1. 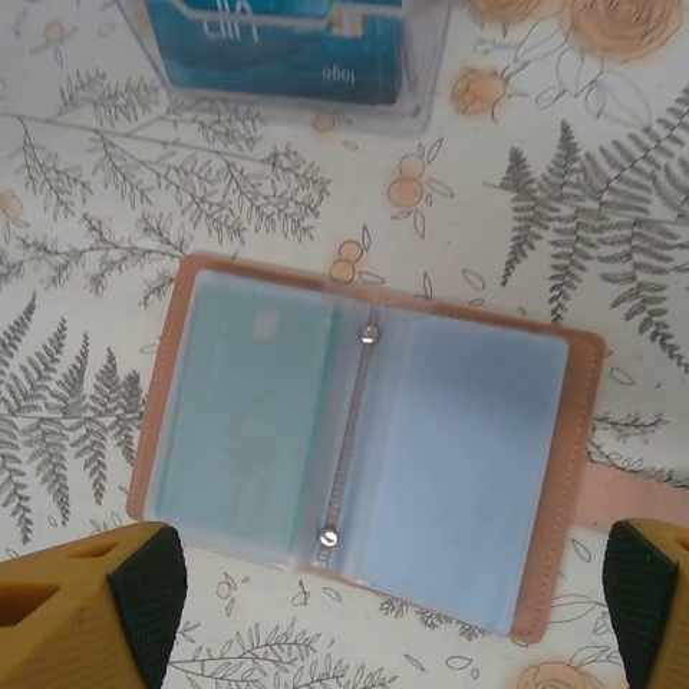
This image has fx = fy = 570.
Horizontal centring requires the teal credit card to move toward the right.
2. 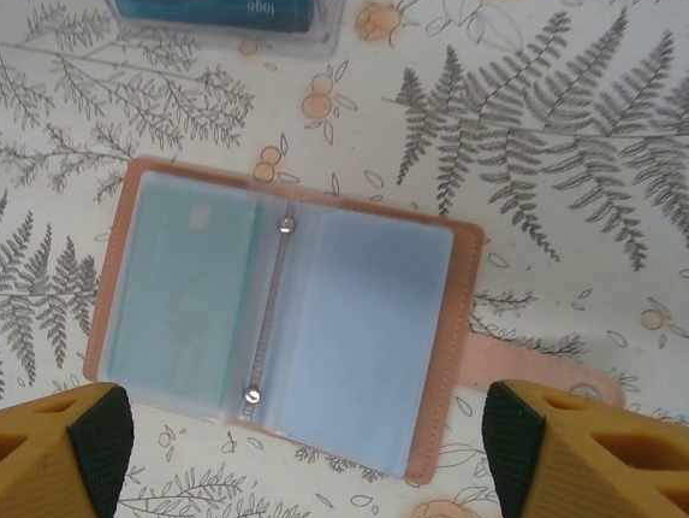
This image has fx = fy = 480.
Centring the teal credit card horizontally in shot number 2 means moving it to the right.
